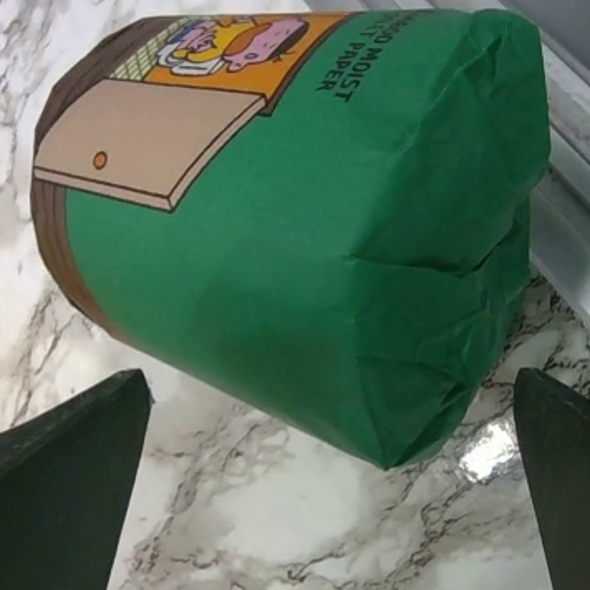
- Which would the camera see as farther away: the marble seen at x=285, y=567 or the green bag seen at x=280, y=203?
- the marble
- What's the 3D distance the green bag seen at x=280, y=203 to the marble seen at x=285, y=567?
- 7.5 inches
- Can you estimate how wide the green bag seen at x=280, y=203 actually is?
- 5.3 inches
